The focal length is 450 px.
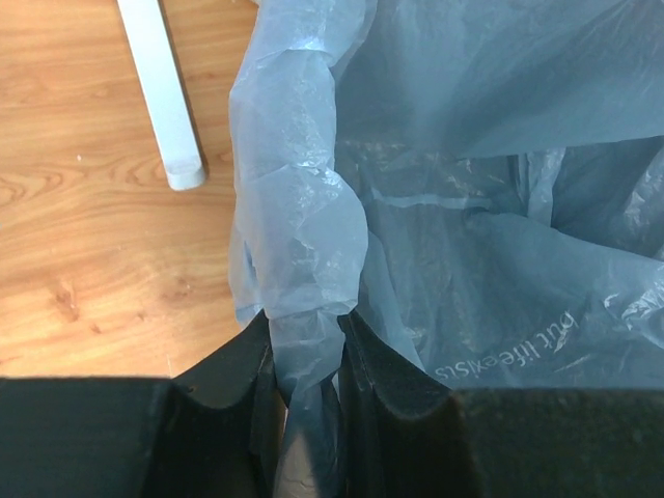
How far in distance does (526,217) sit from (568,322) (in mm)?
76

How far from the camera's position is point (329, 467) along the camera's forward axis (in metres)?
0.103

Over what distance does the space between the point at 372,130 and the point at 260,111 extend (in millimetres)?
212

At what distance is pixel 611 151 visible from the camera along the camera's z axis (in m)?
0.259

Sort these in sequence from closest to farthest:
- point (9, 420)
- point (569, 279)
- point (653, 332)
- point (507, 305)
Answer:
point (9, 420) < point (653, 332) < point (569, 279) < point (507, 305)

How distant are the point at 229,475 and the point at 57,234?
1.172 feet

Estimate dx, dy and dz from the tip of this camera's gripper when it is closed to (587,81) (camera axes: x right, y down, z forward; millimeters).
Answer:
(135, -105, 80)

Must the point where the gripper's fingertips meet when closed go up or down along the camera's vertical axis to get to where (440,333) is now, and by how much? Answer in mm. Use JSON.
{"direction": "down", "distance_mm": 38}

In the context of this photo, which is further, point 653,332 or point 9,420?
point 653,332

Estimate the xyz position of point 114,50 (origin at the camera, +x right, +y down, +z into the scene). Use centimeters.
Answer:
(-17.5, -16.0, 35.4)

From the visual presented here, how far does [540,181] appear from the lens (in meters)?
0.295

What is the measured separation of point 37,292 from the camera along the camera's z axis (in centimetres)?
34.7

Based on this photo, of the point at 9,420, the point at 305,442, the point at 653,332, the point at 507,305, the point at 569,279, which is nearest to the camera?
the point at 9,420

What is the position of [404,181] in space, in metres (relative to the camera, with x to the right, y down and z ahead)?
(0.053, -0.051, 0.337)

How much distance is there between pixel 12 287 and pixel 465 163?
0.363m

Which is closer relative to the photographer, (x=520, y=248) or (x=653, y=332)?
(x=653, y=332)

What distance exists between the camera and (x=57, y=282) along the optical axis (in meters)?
0.350

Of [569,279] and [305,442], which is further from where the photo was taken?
[569,279]

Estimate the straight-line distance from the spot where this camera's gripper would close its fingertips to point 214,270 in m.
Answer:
0.250

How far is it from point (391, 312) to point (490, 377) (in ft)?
0.240

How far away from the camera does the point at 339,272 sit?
0.103m

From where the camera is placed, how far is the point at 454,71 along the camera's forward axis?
253mm

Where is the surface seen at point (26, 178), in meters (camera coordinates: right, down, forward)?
(-0.240, -0.055, 0.342)

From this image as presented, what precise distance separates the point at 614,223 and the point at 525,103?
0.288 feet

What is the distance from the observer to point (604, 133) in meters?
0.241

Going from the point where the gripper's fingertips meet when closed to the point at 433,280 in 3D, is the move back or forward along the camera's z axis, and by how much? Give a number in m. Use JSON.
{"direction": "forward", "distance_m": 0.174}

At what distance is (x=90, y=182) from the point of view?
353mm
